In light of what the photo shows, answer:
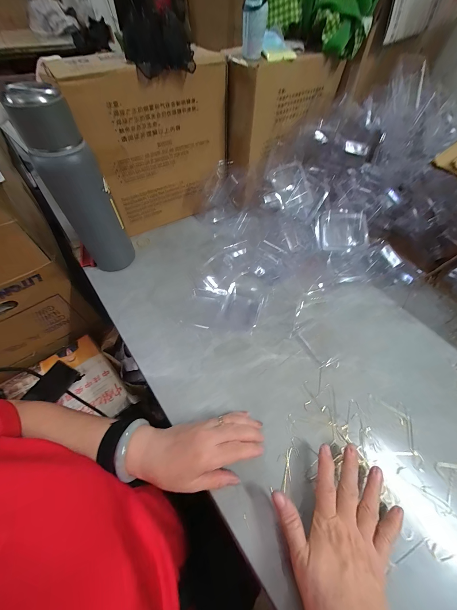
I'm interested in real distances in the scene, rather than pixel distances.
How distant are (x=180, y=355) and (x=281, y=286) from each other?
243mm

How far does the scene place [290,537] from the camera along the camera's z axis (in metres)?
0.23

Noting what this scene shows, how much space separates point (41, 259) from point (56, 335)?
0.26m

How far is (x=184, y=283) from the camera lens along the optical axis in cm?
45.7

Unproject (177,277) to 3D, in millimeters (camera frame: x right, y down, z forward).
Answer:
(-108, -58, 471)

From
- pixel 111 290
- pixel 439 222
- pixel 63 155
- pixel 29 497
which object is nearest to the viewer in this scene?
pixel 29 497

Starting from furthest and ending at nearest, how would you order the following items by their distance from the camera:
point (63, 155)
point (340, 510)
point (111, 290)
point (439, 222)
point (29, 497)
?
point (439, 222) > point (111, 290) > point (63, 155) > point (340, 510) > point (29, 497)

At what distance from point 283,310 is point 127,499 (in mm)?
351

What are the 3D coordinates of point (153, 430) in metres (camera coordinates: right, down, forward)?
(-0.098, 0.164, 0.292)

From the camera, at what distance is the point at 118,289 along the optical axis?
0.45 meters

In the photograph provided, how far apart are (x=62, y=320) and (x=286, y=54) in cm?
77.4

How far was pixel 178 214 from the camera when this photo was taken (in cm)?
56.3

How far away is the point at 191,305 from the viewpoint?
43.3 centimetres

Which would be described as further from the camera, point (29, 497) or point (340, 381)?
point (340, 381)

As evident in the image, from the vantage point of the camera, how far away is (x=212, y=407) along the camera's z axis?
1.094ft

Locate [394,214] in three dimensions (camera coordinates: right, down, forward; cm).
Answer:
(39.7, -21.7, 53.4)

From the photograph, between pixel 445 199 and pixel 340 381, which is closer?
pixel 340 381

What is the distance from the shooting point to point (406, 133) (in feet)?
1.54

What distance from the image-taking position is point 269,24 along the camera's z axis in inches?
17.17

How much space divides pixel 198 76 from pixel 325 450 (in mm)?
598

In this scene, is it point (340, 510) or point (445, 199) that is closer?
point (340, 510)

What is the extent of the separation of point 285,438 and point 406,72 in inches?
26.63

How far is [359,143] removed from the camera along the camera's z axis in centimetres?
51.7
